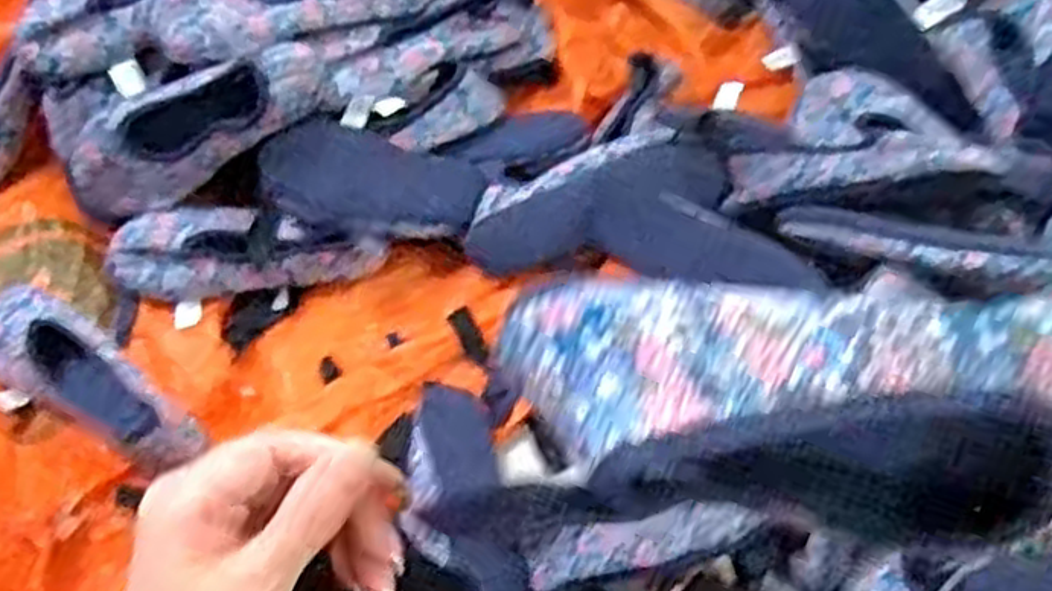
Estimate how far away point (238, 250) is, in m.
0.943
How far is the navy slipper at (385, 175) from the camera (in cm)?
96.6
